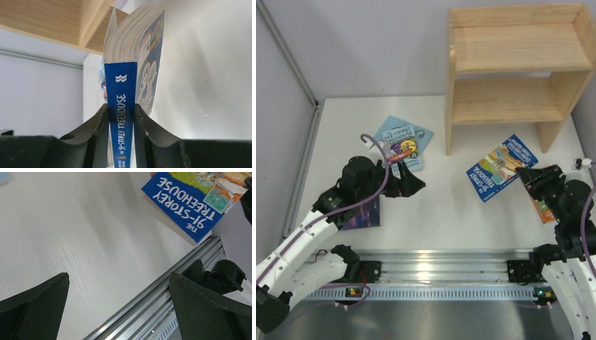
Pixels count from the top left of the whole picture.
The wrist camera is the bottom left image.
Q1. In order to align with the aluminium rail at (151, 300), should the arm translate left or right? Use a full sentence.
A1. The side of the gripper that the aluminium rail at (151, 300) is on is the right.

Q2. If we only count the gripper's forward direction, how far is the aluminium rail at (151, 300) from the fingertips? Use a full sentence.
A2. Measured along the approach axis, the fingertips are short of the aluminium rail at (151, 300) by 13 cm.

